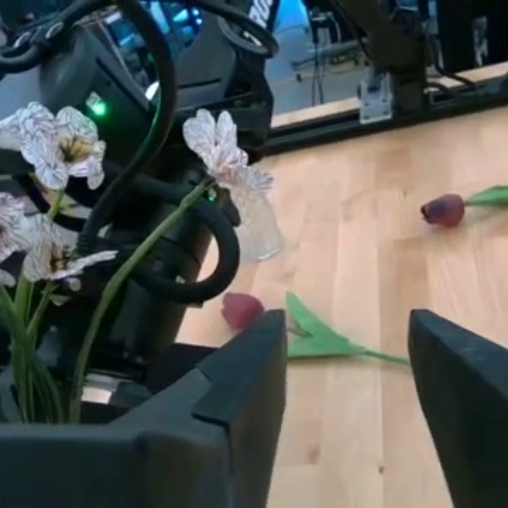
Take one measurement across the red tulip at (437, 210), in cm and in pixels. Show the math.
Real span ~ 4.5 cm
Edge pixels: (421, 210), (464, 210)
Span in the image = 464 - 421 = 43 px
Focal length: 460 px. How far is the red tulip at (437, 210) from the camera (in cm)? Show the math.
Depth = focal length * real span / span in the image = 460 * 4.5 / 43 = 48.1 cm
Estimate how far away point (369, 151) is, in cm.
68.4
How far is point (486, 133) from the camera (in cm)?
62.9
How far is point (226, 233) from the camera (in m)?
0.21
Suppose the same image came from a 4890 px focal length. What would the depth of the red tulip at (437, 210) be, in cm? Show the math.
Depth = focal length * real span / span in the image = 4890 * 4.5 / 43 = 511.7 cm
